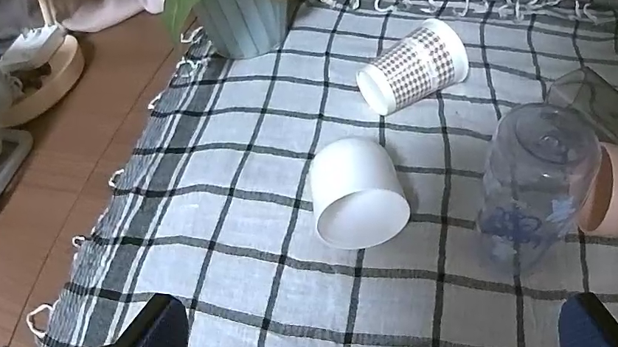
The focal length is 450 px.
To fit around the white cup seen at [360, 205], the fingers should spread 6.3cm.
The estimated width of the patterned paper cup seen at [429, 59] is 5.7cm.
The physical length of the patterned paper cup seen at [429, 59] comes to roughly 10.8cm.
From the look of it, the white cup seen at [360, 205] is 31.6cm from the camera.
